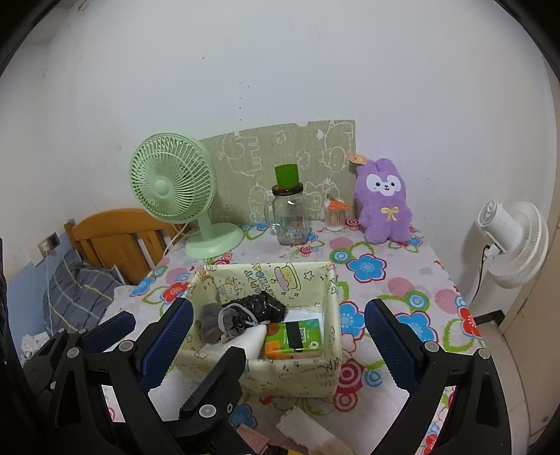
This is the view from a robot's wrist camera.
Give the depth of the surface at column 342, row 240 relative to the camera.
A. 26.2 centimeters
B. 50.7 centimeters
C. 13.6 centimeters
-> B. 50.7 centimeters
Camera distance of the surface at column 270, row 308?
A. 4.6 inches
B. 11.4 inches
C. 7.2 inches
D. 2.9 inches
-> B. 11.4 inches
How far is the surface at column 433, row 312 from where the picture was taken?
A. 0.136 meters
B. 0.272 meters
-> B. 0.272 meters
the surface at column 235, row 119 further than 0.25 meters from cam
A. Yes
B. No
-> A. Yes
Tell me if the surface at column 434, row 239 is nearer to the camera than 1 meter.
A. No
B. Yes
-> B. Yes
